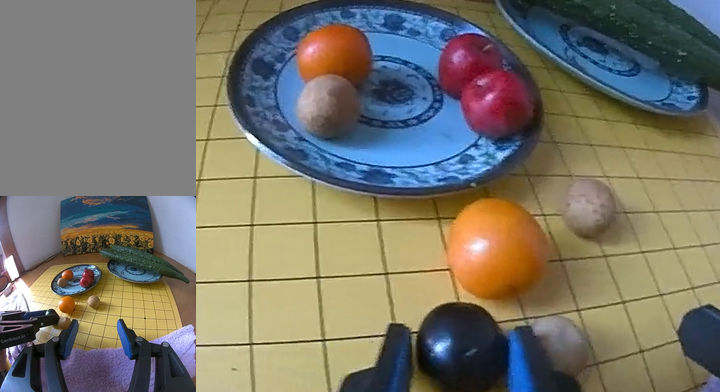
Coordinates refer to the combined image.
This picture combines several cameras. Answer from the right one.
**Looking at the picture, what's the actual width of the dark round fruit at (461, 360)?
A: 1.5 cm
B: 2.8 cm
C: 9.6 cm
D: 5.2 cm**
B

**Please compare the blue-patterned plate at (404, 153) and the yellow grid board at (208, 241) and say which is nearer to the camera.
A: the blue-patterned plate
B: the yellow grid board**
B

